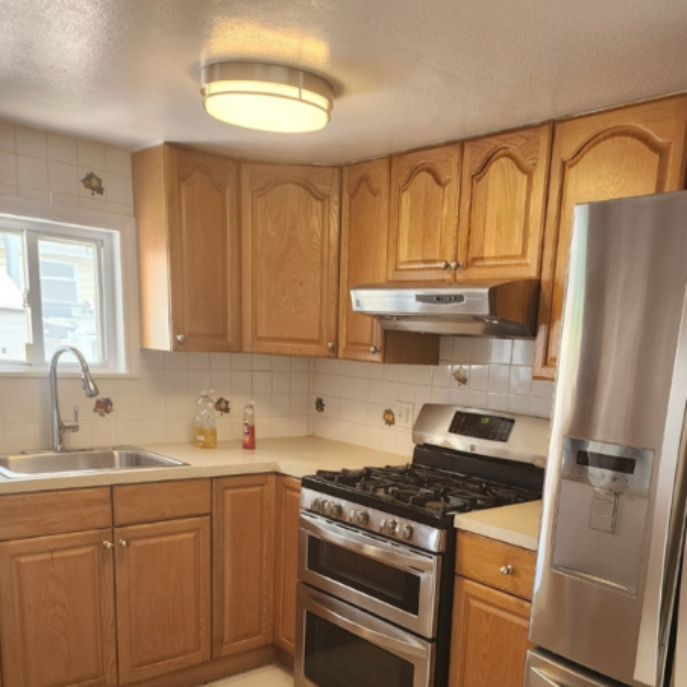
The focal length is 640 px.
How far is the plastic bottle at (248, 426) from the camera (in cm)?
292.4
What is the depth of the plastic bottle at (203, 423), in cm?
298.6
